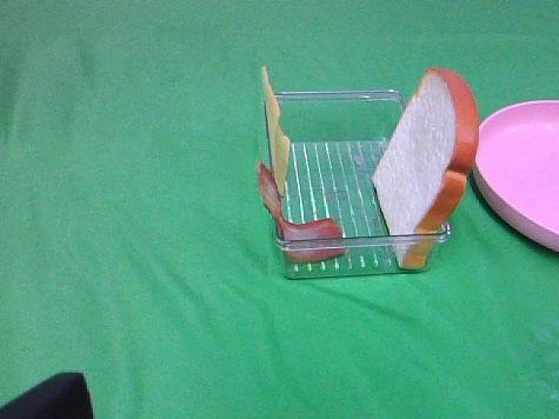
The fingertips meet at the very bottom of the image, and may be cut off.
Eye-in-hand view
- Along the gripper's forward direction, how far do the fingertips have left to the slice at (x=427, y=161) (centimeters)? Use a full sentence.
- The forward offset of the slice at (x=427, y=161) from the gripper's fingertips along the approach axis is 32.5 cm.
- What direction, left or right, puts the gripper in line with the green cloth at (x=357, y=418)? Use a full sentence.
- The lateral correction needed for the green cloth at (x=357, y=418) is to the right.
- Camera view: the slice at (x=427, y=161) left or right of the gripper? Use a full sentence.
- To grasp the slice at (x=427, y=161), the jaws have to slide right.
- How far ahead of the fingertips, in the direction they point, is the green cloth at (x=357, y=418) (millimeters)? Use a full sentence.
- Moving straight along its axis, the tool tip reaches the level of the green cloth at (x=357, y=418) after 223 mm.
